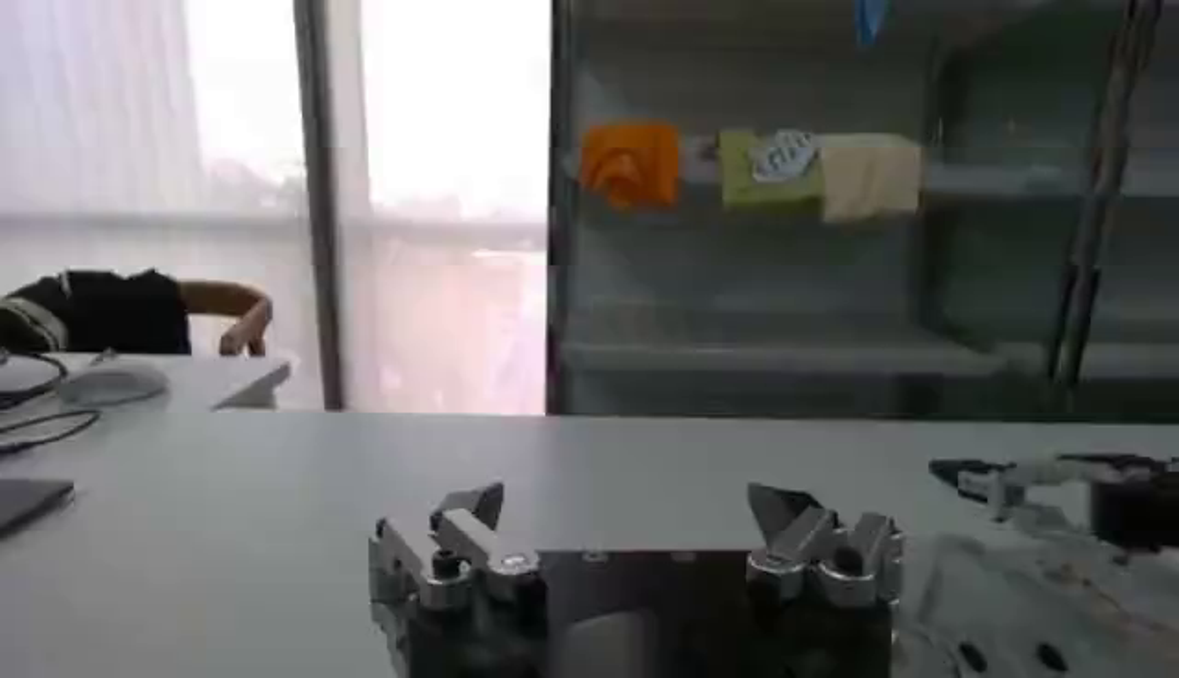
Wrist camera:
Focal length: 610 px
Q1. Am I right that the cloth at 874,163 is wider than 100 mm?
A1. Yep.

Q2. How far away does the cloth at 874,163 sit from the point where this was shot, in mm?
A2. The depth is 1142 mm.

